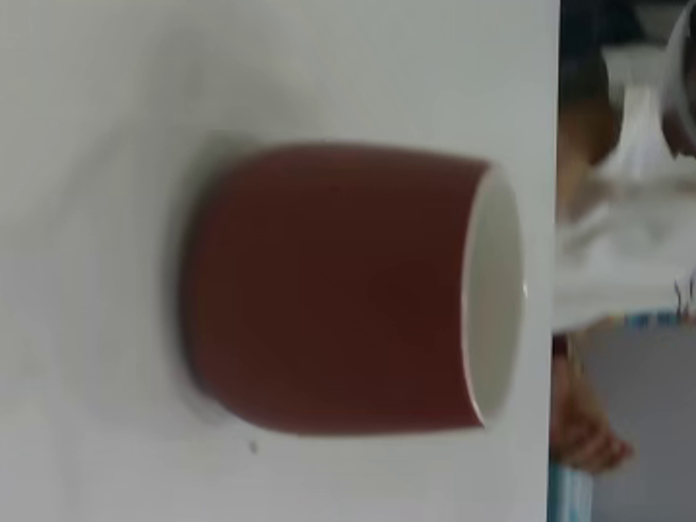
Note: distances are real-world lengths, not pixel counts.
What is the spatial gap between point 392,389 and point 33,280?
0.099 meters

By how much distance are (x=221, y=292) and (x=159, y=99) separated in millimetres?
57

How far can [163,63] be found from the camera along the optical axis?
0.340 m

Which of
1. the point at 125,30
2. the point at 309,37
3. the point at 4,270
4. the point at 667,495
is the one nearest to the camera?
the point at 4,270

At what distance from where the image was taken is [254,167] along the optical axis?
0.352m

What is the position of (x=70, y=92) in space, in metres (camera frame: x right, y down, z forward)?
(-0.068, -0.042, 0.300)

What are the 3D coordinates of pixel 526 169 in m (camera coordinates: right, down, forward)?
(0.119, -0.061, 0.784)

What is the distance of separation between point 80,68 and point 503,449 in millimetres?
505

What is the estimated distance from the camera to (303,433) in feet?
1.184

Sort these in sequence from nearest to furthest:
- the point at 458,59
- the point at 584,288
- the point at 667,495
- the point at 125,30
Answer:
the point at 125,30 < the point at 458,59 < the point at 584,288 < the point at 667,495

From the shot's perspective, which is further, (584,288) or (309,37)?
(584,288)

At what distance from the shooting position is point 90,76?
1.007 ft

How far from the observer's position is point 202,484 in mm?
371

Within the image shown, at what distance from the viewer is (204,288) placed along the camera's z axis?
1.110 ft

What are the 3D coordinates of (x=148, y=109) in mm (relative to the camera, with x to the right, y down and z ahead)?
(-55, -42, 333)

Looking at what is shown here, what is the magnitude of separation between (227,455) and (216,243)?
0.081 metres

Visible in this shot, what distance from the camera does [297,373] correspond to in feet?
1.090

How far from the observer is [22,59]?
283mm

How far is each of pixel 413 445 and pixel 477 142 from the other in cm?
18.4

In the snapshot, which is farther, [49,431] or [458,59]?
[458,59]

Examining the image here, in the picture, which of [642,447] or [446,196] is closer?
[446,196]

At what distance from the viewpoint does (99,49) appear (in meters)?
0.311

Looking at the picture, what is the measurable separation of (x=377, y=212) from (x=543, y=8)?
1.729ft
